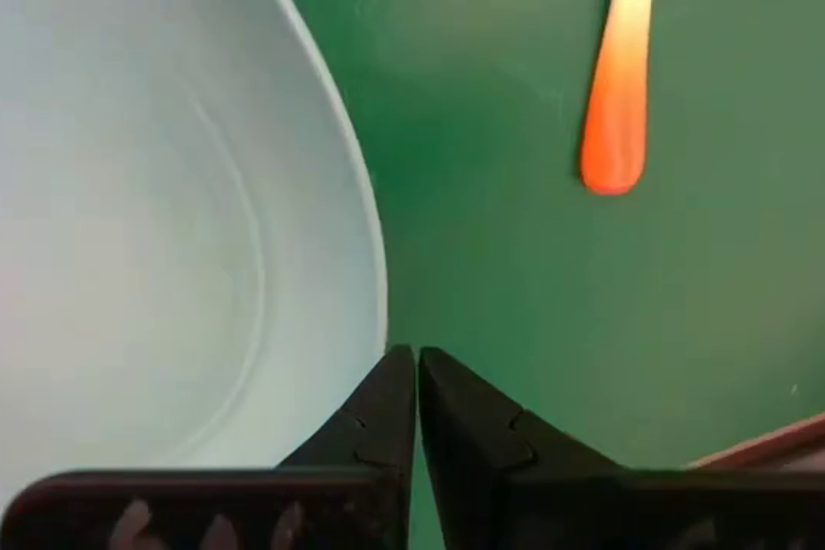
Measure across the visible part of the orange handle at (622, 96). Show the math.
True size ≈ 1.5 cm
Edges: (591, 95), (645, 97)
Apparent size = sqrt((645 - 591)^2 + (97 - 95)^2) = 54 px
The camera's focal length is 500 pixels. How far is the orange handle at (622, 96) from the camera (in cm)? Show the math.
Distance from the camera = focal length * true size / apparent size = 500 * 1.5 / 54 = 13.9 cm
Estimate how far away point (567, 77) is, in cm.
13.1
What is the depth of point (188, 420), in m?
0.171
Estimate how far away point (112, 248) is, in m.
0.145
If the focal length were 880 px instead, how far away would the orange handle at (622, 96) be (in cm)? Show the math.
Distance from the camera = focal length * true size / apparent size = 880 * 1.5 / 54 = 24.4 cm
